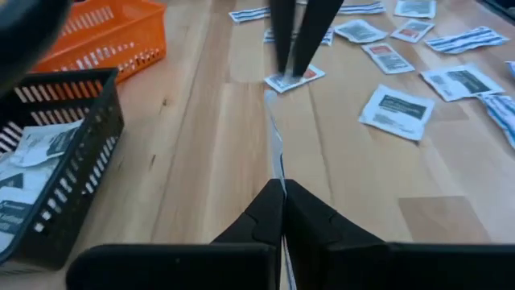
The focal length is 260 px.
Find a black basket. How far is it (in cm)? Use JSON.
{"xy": [56, 97], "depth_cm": 22.4}
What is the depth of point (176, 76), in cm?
29.8
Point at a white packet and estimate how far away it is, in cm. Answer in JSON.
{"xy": [396, 111], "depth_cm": 23.5}
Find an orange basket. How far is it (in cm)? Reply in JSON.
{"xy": [111, 37], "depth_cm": 25.8}
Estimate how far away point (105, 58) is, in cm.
26.5
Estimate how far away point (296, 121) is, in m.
0.237
